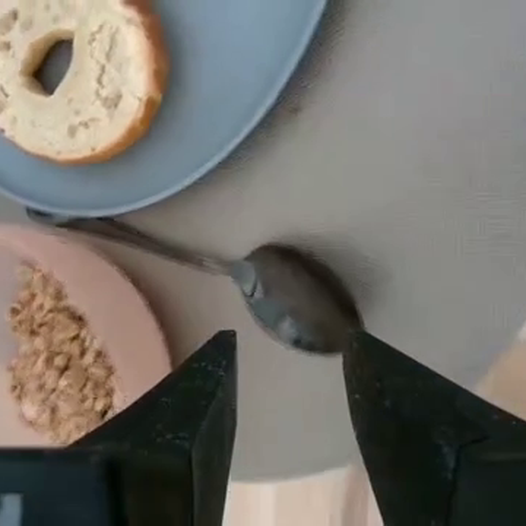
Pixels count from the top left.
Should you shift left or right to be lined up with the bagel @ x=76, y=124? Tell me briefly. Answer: From what I can see, left.
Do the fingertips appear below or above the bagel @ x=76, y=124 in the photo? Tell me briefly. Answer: In the photo, the fingertips are below the bagel @ x=76, y=124.
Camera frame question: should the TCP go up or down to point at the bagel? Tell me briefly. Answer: Up in the wrist-cam view.
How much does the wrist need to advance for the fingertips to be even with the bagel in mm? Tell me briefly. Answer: About 125mm along the axis.
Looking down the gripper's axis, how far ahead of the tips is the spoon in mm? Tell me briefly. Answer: About 79mm, forward only.
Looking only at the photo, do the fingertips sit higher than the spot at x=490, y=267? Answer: No.
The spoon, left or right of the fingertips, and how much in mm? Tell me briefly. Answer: Roughly 9mm right for the spoon.
